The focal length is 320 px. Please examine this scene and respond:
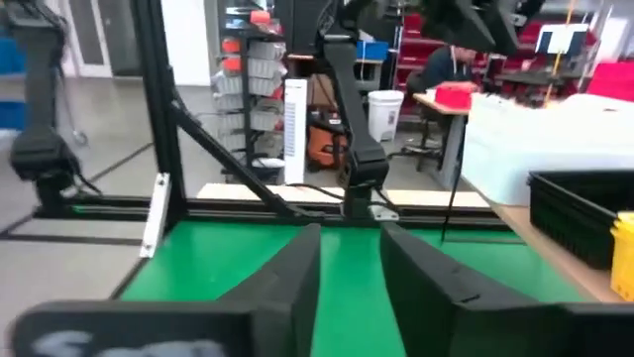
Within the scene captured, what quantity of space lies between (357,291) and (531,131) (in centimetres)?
31.0

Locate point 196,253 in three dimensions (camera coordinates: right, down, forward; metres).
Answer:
(-0.200, 0.121, 0.528)

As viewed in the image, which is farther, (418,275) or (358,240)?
(358,240)

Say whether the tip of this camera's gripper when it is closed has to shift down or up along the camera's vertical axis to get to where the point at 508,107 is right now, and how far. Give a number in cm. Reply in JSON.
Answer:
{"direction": "up", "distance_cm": 11.0}

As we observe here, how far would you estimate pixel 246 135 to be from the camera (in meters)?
2.504

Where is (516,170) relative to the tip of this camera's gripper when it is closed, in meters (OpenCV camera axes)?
(0.242, -0.031, 0.299)

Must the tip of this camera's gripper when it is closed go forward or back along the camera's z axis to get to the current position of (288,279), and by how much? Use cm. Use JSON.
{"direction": "back", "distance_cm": 4.2}

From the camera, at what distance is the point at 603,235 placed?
0.290 metres

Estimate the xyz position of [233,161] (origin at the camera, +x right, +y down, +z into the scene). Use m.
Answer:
(-0.150, -0.032, 0.569)

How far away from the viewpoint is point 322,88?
10.644ft

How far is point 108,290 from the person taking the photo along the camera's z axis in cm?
145.5

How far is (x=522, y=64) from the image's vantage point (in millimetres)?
3550

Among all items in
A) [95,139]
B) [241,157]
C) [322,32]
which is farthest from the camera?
[95,139]

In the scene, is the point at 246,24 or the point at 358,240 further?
the point at 246,24

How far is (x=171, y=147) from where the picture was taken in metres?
0.557

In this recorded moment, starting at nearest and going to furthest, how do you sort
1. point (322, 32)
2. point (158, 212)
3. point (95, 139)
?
1. point (158, 212)
2. point (322, 32)
3. point (95, 139)

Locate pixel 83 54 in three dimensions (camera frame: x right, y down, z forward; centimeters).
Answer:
(-313.5, -167.3, 425.8)

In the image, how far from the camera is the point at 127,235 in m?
1.849

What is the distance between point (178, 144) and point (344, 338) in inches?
16.34

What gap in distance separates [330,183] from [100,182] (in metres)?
1.758

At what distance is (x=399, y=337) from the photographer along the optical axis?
0.398m

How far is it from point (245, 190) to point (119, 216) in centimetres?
24.9

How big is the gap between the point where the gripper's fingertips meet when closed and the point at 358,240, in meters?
0.489

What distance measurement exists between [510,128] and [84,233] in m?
2.190

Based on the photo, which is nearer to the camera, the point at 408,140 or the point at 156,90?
the point at 156,90

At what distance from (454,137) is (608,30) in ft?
7.669

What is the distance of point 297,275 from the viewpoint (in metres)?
0.069
